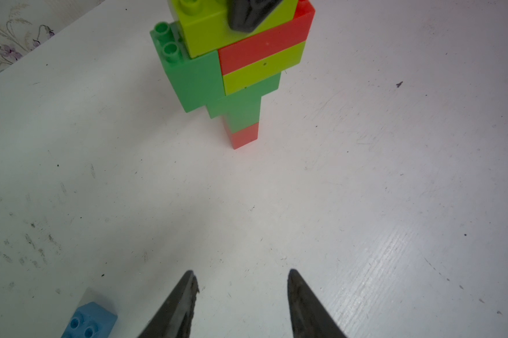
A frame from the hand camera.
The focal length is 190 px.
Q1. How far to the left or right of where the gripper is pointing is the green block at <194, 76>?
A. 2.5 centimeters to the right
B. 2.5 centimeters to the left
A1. B. 2.5 centimeters to the left

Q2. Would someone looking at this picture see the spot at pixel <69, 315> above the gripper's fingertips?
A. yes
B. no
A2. B. no

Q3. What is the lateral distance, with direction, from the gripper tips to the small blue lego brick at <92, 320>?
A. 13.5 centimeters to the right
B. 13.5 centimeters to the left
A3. B. 13.5 centimeters to the left

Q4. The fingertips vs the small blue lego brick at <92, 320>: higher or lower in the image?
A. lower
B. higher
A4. B. higher

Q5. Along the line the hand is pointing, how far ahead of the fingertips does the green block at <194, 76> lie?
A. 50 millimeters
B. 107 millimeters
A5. A. 50 millimeters

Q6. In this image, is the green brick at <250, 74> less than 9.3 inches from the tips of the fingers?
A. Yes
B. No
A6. A. Yes

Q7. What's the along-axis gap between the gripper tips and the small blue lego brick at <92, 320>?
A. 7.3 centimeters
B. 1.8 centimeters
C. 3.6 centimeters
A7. C. 3.6 centimeters

